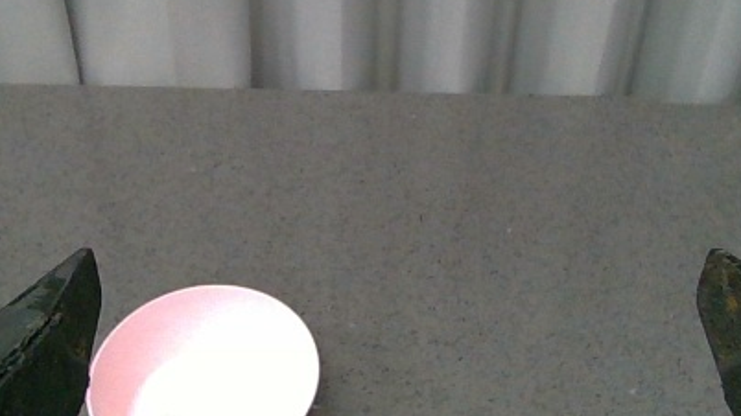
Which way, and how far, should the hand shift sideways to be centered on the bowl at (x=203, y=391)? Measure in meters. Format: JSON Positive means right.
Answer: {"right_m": -0.079}
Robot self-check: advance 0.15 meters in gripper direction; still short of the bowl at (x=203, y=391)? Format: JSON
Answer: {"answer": true}
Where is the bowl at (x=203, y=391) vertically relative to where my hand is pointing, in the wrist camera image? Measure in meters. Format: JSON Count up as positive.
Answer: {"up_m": -0.293}
